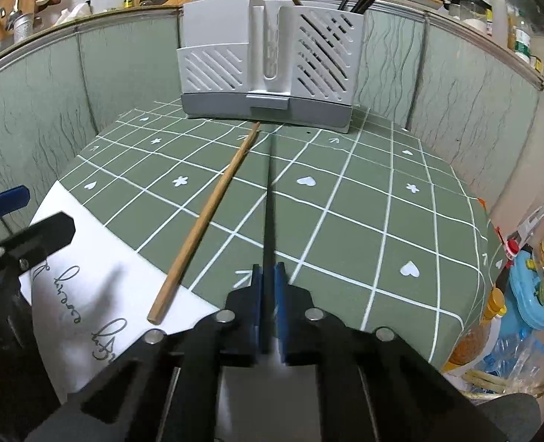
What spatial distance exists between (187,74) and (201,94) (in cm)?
3.9

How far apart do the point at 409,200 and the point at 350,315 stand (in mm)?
130

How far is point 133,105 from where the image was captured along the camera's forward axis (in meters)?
0.67

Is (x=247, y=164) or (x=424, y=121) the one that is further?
(x=424, y=121)

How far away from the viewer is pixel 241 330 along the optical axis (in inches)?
2.97

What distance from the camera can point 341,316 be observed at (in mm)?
113

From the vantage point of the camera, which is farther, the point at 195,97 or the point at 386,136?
the point at 386,136

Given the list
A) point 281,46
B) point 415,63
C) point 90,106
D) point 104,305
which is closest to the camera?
point 104,305

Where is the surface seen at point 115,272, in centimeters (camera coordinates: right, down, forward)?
(-10.1, 3.4, 12.2)

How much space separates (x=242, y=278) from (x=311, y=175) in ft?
0.37

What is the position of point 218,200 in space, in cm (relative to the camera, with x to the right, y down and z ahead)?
(-4.0, -1.5, 17.0)

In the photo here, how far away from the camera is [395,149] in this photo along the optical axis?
263 millimetres

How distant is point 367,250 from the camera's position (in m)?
0.14

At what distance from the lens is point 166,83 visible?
2.482ft

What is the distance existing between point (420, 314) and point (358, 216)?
87 millimetres

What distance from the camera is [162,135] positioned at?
0.849 ft

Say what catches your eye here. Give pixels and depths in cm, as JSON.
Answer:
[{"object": "black chopstick", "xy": [269, 202], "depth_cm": 17.3}, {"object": "grey holder", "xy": [268, 64], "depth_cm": 23.8}]

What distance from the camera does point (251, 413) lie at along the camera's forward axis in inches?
2.97
